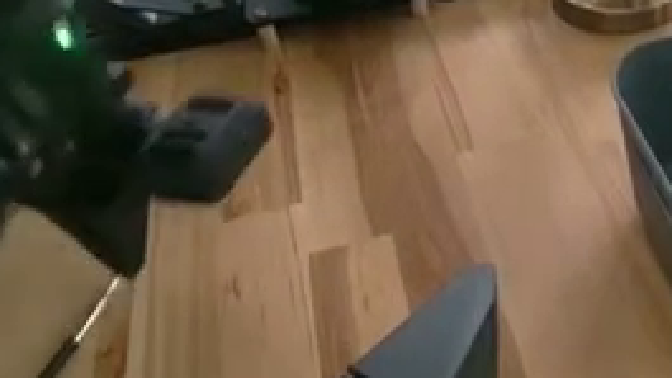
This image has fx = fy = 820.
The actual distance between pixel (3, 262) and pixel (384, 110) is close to 21.9 centimetres.
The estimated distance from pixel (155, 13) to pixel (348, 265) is 26.5 centimetres.
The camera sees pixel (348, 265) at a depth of 42.5 centimetres.
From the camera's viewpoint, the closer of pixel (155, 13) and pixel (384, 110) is pixel (384, 110).
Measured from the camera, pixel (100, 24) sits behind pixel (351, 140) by 9.7 centimetres.
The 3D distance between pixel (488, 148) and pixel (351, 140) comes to 8.3 centimetres.
